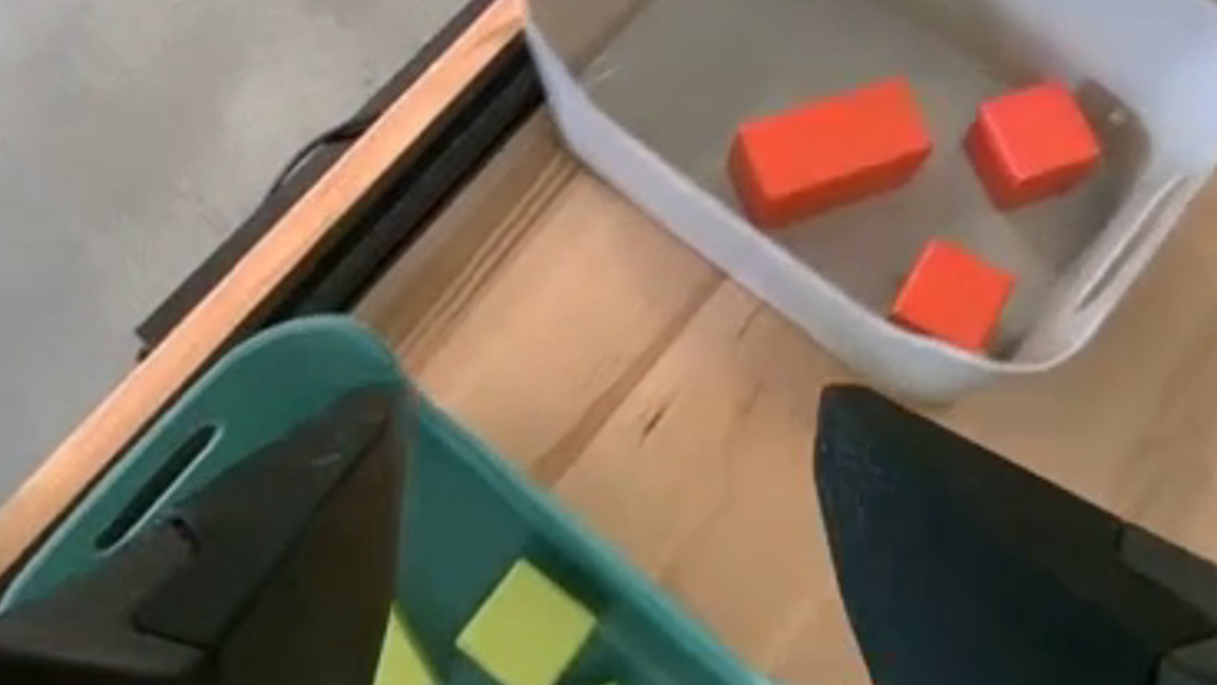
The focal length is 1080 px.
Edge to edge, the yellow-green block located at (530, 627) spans 29 mm.
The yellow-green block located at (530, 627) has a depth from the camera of 306 mm.
